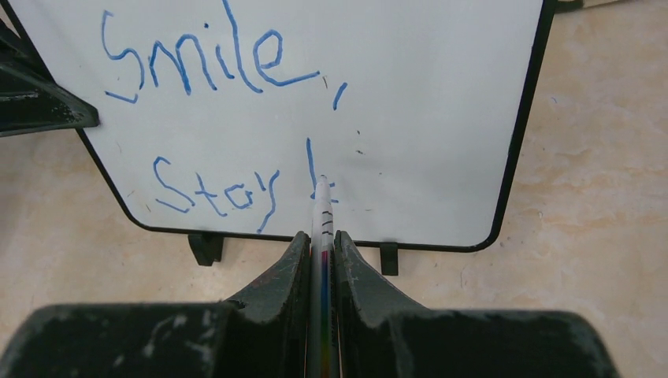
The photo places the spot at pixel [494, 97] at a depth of 184 mm.
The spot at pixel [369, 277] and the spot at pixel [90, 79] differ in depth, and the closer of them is the spot at pixel [369, 277].
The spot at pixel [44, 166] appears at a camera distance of 373 mm.
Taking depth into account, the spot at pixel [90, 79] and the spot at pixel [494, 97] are 255 mm apart.
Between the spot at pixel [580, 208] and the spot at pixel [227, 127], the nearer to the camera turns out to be the spot at pixel [227, 127].
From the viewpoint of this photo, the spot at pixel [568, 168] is 279 mm away.
